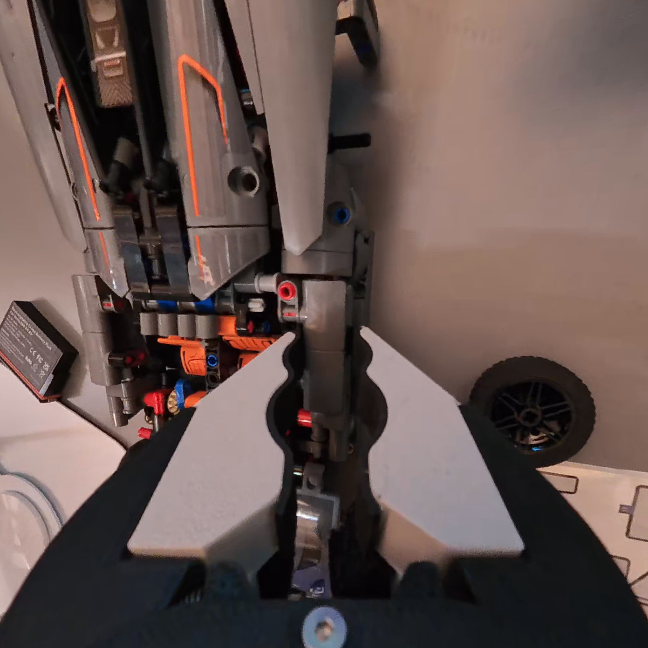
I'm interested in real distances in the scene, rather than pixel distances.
Operator: Let me check the distance from the spot at pixel <453, 187> to the spot at pixel <247, 615>.
Robot: About 15.8 cm, straight-line.
Operator: From where this photo was taken, how far away is the spot at pixel <162, 333>?
Robot: It's about 13.7 cm away.
Operator: For this image, determine the depth of the spot at pixel <77, 86>.
Robot: I'd say 11.5 cm.
Operator: Taking depth into account, what's the distance between the spot at pixel <446, 55> and the spot at pixel <77, 86>?
Robot: Close to 12.8 cm.
Operator: What is the distance between the camera and the spot at pixel <453, 187>?
Robot: Somewhere near 15.9 cm.
